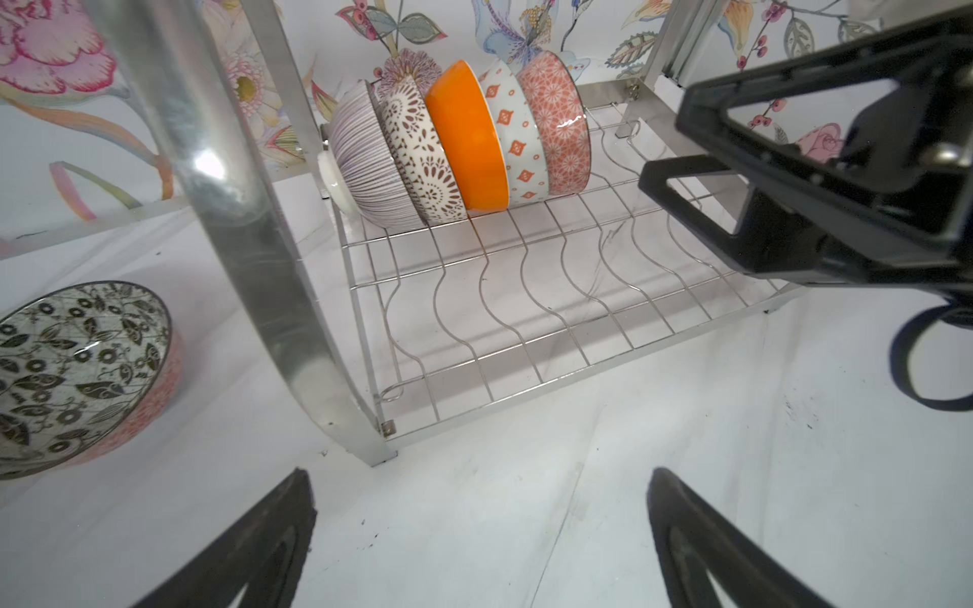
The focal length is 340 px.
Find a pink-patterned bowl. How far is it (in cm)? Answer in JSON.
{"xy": [89, 345], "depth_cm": 25.2}
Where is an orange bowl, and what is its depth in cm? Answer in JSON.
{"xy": [454, 98], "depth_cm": 24.9}
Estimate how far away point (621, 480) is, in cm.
25.1
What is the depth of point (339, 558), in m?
0.22
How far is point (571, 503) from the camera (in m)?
0.24
